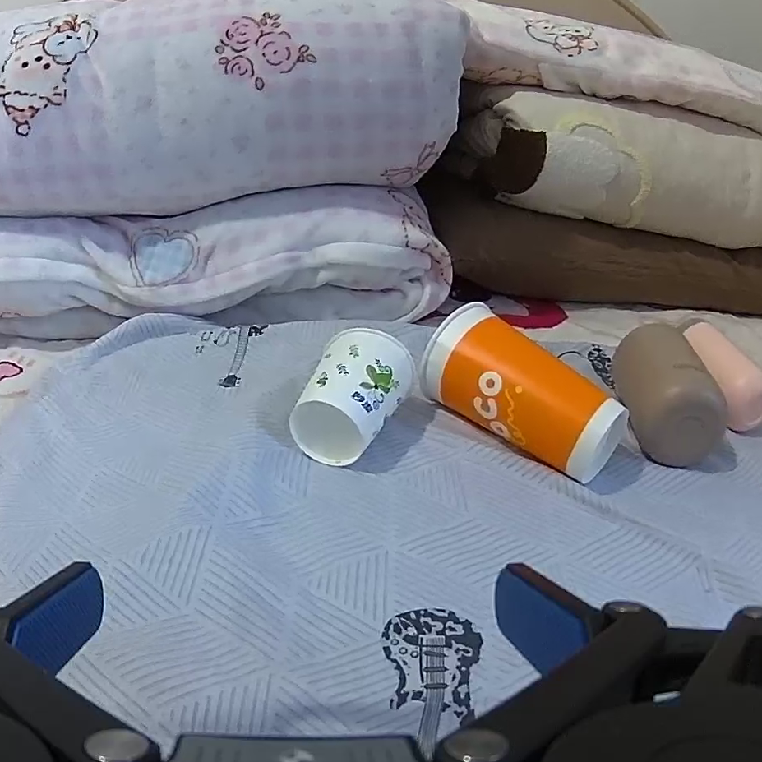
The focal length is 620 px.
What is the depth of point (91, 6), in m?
0.494
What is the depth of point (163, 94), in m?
0.466
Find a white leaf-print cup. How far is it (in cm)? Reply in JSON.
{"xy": [360, 379], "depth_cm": 38.9}
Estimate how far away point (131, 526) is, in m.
0.347
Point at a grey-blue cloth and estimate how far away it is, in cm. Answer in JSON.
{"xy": [278, 591], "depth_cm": 31.0}
